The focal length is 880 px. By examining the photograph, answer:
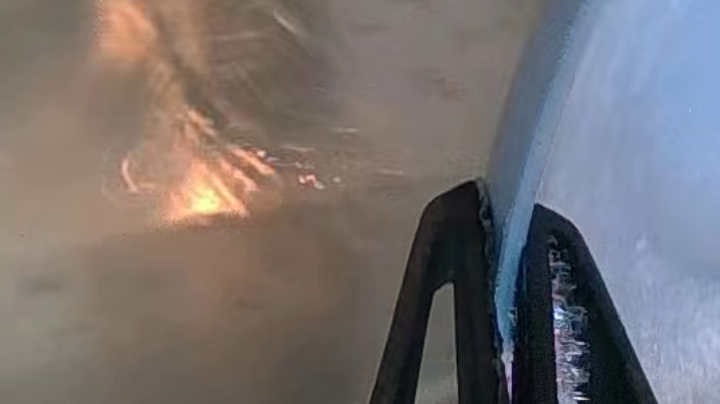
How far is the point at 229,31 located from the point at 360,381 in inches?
6.68

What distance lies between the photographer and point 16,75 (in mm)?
315

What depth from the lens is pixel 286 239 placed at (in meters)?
0.38

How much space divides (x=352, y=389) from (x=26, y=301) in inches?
5.92

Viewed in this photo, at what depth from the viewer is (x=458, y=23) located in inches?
15.47

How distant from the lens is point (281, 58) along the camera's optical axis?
1.179 ft

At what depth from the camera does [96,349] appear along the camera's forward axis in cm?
35.0

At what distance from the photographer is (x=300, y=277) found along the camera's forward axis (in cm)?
38.5

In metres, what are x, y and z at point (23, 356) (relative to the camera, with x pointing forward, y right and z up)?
(0.338, -0.128, -0.060)

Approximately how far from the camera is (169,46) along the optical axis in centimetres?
33.8

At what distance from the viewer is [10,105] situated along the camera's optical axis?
12.46 inches

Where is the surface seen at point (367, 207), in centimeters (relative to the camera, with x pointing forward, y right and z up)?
(39.4, 0.4, -0.3)

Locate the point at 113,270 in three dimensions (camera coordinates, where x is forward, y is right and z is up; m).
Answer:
(0.347, -0.096, -0.027)

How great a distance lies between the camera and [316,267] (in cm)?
38.8

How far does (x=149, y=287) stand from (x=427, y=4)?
0.552ft
